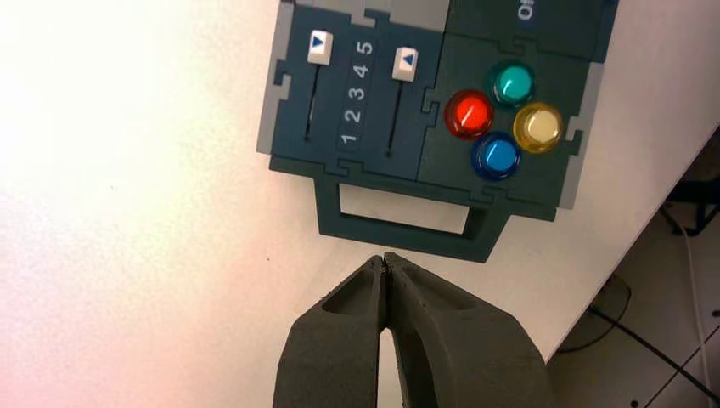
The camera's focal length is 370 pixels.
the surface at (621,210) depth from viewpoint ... 13 inches.
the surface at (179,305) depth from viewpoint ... 14 inches.
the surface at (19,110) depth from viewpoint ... 13 inches.
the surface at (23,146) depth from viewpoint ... 13 inches.
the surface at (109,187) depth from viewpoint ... 13 inches.
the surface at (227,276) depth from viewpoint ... 14 inches.
